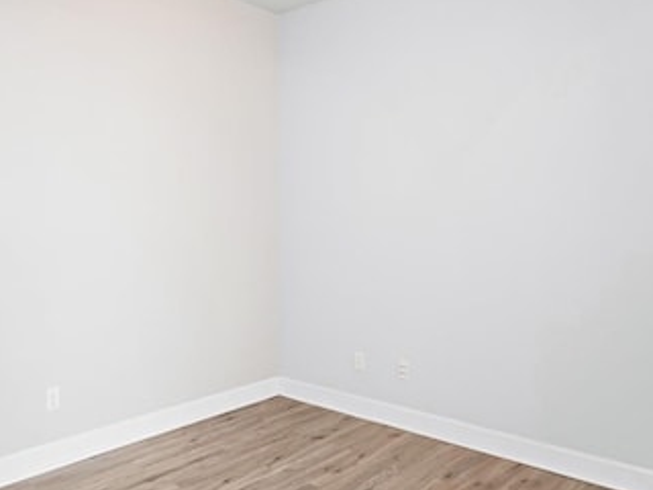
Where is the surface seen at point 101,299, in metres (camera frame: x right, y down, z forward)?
(-1.30, 0.31, 3.30)

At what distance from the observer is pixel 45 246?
303cm

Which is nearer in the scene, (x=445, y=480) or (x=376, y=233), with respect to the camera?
(x=445, y=480)

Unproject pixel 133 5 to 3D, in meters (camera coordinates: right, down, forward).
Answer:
(-1.15, -1.42, 3.38)

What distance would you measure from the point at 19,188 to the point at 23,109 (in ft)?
1.33

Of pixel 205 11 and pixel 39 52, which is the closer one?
pixel 39 52

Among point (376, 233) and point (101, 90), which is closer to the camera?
point (101, 90)

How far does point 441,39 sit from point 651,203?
4.85ft

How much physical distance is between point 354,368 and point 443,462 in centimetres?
92

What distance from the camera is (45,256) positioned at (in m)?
3.03

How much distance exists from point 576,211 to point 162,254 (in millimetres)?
2361

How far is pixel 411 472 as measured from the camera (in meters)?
3.20

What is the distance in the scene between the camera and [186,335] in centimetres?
380

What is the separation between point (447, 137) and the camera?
360cm

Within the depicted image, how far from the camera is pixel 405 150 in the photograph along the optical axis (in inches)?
149

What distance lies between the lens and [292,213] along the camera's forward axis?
4.40 metres

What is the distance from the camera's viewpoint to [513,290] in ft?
11.1

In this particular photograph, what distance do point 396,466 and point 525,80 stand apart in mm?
2189

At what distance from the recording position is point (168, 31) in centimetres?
359

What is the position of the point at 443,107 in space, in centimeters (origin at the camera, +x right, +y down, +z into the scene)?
(69, -83, 361)

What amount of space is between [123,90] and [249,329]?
1.86m
